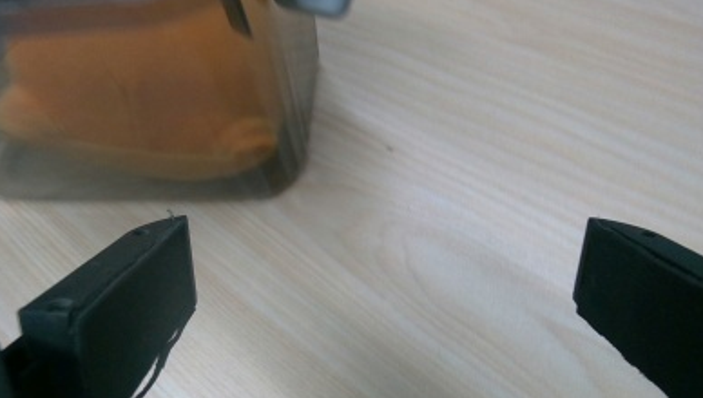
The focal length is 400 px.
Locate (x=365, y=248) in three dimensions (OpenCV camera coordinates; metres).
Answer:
(0.007, 0.025, 0.195)

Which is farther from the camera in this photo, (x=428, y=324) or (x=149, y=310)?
(x=428, y=324)

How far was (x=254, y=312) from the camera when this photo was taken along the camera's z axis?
0.608 feet

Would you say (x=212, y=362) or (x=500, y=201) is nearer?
(x=212, y=362)

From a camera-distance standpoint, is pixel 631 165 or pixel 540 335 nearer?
pixel 540 335

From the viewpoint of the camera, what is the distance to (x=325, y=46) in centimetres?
26.7

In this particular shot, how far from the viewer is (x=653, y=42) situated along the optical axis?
242mm

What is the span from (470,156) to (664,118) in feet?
0.353

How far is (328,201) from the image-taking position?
21.0cm

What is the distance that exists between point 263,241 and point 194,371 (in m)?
0.067

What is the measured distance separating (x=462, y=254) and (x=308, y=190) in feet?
0.283

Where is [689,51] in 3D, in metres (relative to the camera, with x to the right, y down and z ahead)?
(0.201, -0.088, 0.236)

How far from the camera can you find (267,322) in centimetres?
18.2

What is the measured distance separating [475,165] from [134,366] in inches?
7.29

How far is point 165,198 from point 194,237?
0.031 metres

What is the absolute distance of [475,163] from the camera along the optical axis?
0.212 m

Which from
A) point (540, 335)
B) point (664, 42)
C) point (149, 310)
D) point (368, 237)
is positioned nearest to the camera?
point (149, 310)

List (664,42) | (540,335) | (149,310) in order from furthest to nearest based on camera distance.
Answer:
(664,42), (540,335), (149,310)

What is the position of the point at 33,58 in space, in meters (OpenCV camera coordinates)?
(-0.108, -0.048, 0.132)

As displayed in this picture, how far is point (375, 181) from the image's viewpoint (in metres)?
0.212

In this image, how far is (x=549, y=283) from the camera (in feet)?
0.586

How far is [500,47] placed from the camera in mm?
251

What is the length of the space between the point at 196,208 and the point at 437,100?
15.2 centimetres
